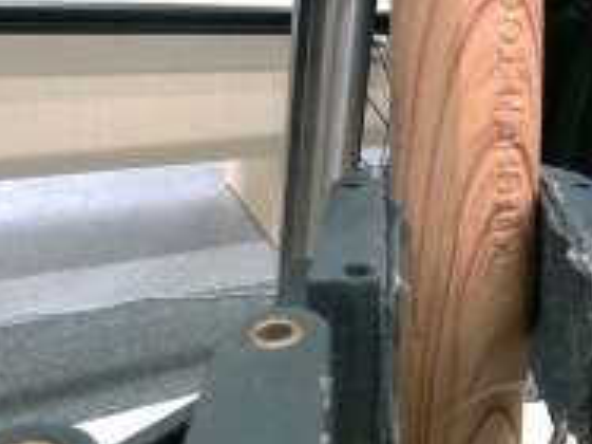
Input: Quick one: how much further out is the spot at column 83, row 14 than the wooden handle located at column 463, row 128?
Output: ~38.5 inches
Input: which of the spot at column 527, row 344 and the spot at column 74, row 274 does the camera see from farther away
Output: the spot at column 74, row 274
Input: Let me know the depth of the spot at column 409, row 290.
Output: ~3.7 inches
Input: Is the spot at column 451, row 340 out past 2 inches from the camera?
Output: yes
Input: Could you estimate how far the spot at column 14, row 328 is from the camera?
Output: ~67.0 inches
Input: How far does the camera sit from the spot at column 204, row 96?
Output: ~66.1 inches
